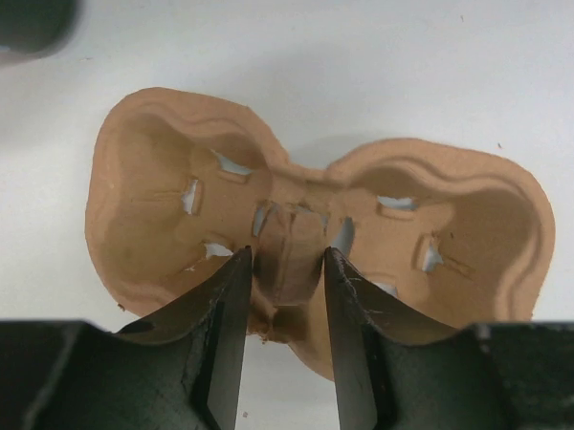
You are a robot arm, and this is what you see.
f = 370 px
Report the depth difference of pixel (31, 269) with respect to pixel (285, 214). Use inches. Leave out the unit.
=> 4
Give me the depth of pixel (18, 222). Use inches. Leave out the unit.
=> 9
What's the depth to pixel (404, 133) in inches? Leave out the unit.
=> 7
